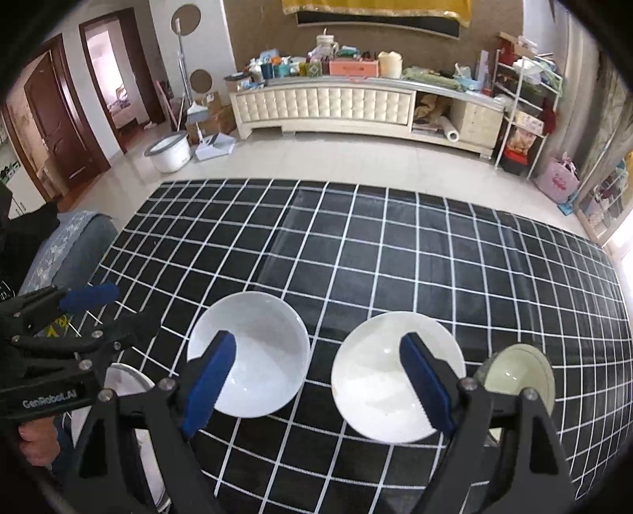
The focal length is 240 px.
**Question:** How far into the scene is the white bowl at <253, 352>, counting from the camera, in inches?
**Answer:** 8.9 in

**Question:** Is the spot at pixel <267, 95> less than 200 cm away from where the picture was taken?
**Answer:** Yes

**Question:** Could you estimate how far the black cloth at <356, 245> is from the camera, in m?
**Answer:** 0.316 m

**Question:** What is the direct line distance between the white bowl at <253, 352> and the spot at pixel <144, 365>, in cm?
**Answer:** 16.3 cm

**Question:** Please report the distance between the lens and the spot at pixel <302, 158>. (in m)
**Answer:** 1.252 m

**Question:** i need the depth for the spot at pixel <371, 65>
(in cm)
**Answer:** 93.9 cm

